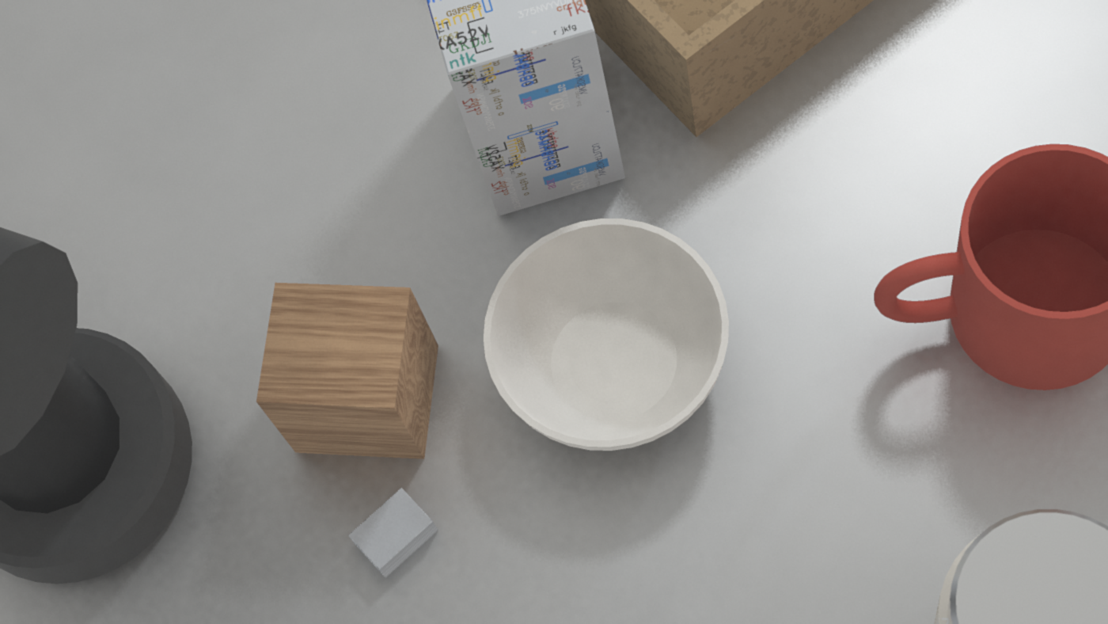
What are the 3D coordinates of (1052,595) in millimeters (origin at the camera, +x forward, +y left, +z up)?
(700, -176, -100)

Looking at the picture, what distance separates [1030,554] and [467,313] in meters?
0.321

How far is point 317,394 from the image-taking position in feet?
2.793

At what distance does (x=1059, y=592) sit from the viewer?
0.700 m

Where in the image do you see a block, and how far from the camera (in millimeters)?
(393, 532), 880 millimeters

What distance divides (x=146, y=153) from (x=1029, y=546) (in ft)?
1.625

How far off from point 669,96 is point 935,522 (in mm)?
239

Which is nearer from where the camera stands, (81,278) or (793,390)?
(793,390)

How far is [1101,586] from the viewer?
0.699 m

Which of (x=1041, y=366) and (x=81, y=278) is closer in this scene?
(x=1041, y=366)

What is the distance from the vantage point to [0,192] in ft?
3.250

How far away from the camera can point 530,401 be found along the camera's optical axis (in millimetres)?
891

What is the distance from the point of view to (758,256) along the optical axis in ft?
3.035

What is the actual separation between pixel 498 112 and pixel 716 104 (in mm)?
128

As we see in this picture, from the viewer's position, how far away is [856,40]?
0.962 m

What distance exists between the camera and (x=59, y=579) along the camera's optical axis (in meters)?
0.896

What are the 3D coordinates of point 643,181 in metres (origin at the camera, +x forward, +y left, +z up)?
(0.948, -0.043, 0.062)
